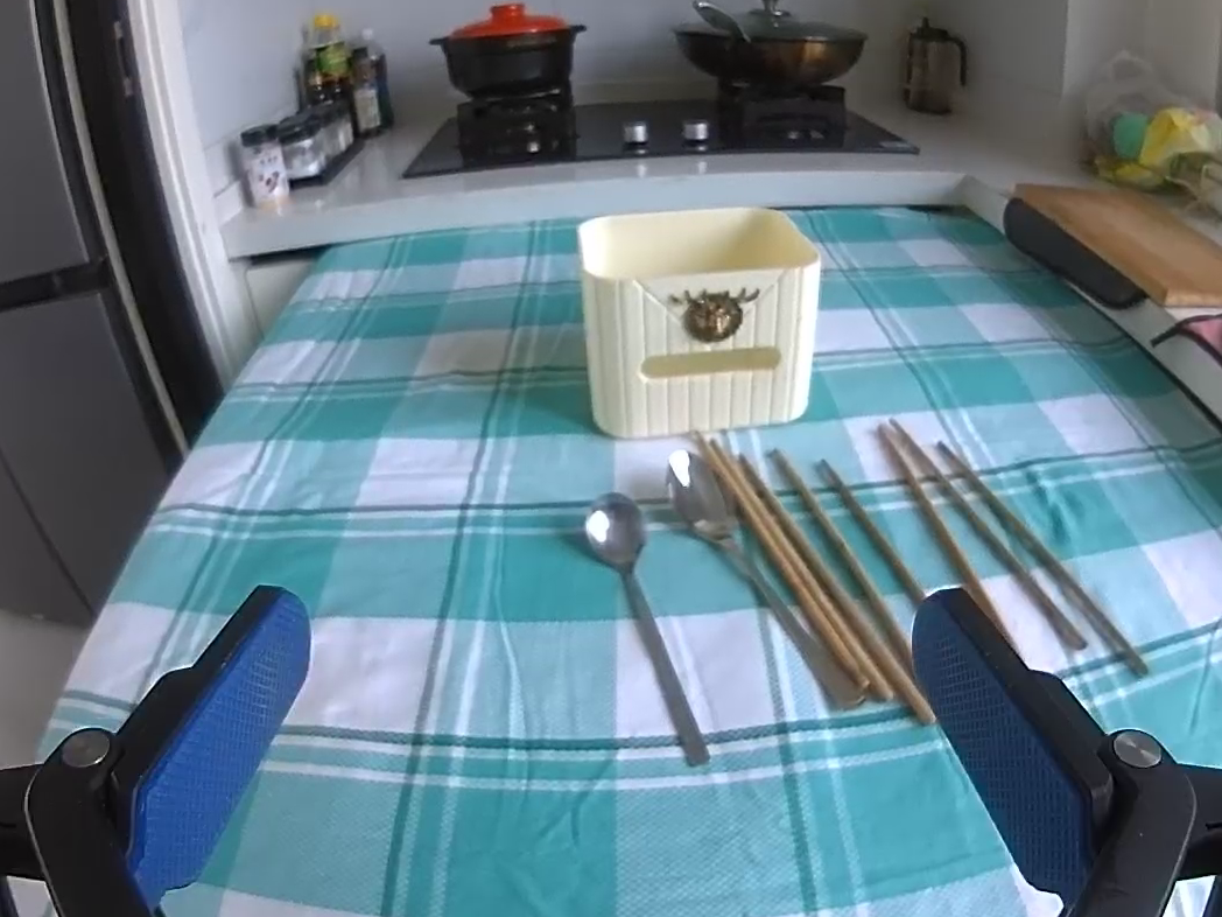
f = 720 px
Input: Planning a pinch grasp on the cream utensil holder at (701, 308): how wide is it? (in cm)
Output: about 15.6 centimetres
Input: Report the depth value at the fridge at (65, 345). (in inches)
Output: about 34.2 inches
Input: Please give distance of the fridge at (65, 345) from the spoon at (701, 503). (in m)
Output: about 0.991 metres
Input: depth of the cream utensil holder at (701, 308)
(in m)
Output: about 0.460 metres
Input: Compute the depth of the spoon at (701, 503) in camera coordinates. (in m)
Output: about 0.431 metres
